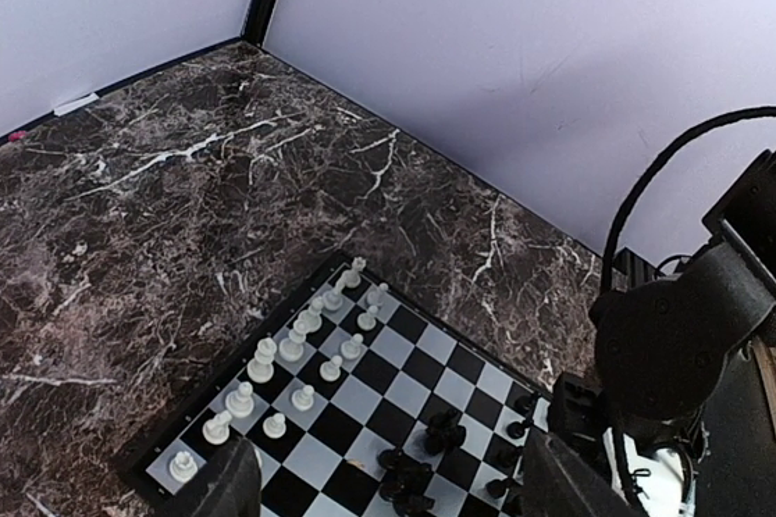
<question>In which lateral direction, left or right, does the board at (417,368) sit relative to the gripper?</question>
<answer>Right.</answer>
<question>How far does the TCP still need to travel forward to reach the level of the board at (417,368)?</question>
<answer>Approx. 9.3 inches.</answer>
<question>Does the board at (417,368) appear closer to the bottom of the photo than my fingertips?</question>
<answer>No.</answer>
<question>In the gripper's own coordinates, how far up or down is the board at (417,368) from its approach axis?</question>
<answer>Down: 7.5 inches.</answer>
